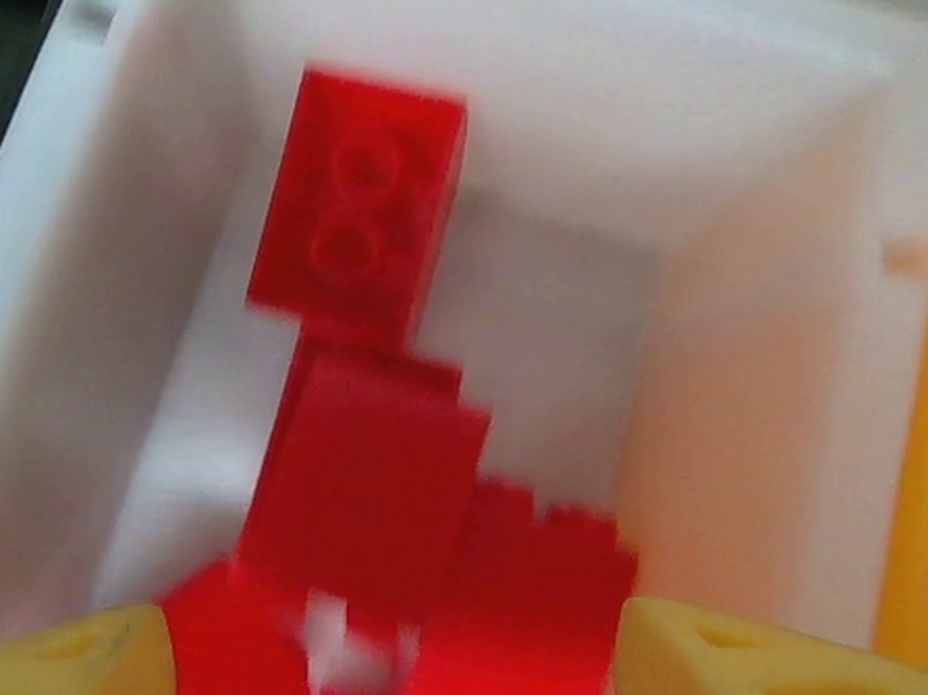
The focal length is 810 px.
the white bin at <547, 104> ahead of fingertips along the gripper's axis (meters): 0.08
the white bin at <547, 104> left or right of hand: right
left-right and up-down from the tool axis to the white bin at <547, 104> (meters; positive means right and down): 0.03, -0.05
